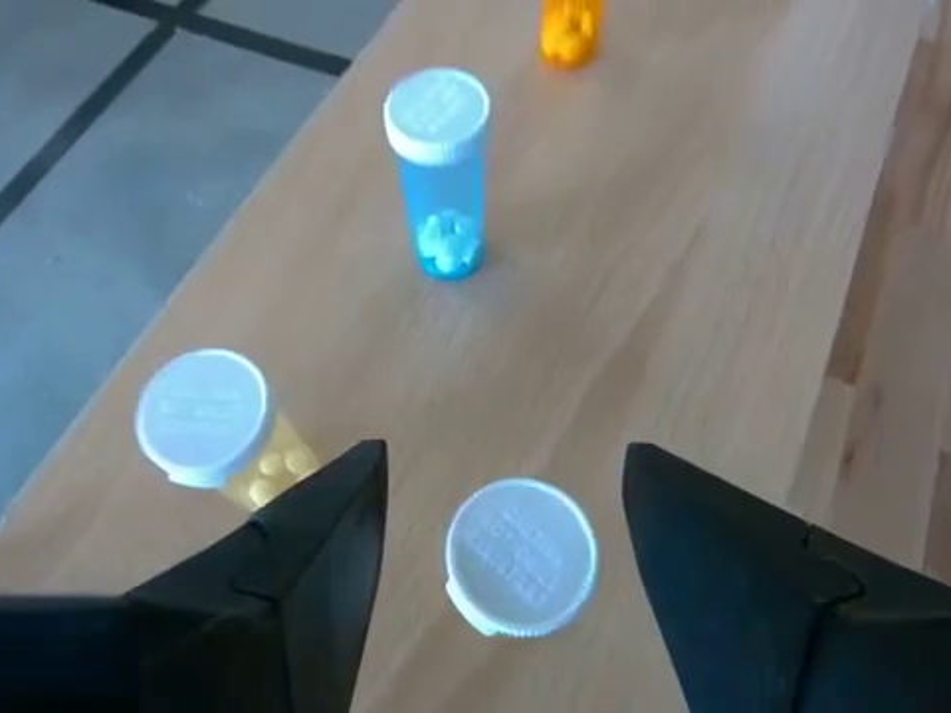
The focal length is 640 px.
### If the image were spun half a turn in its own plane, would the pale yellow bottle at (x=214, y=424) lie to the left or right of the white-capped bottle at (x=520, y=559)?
Right

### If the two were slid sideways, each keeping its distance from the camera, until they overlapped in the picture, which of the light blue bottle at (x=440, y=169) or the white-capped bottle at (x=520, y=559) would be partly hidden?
The light blue bottle

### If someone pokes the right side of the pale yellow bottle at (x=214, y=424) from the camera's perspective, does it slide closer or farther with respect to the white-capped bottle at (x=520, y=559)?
Farther

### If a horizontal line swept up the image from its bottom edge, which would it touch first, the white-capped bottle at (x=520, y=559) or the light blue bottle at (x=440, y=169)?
The white-capped bottle

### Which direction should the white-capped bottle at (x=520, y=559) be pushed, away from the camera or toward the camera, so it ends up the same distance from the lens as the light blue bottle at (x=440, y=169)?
Away from the camera

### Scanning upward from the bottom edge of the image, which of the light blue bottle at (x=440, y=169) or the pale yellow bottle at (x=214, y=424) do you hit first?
The pale yellow bottle

